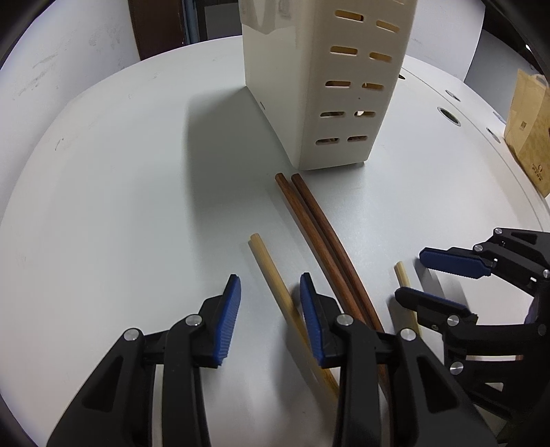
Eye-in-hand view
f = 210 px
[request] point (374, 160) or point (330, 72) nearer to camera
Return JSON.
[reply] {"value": "point (330, 72)"}
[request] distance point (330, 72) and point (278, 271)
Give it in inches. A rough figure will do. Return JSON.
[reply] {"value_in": 5}
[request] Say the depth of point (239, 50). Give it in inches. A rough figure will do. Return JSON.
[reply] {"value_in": 15}
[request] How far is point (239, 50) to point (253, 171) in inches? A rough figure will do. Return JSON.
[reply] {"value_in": 18}
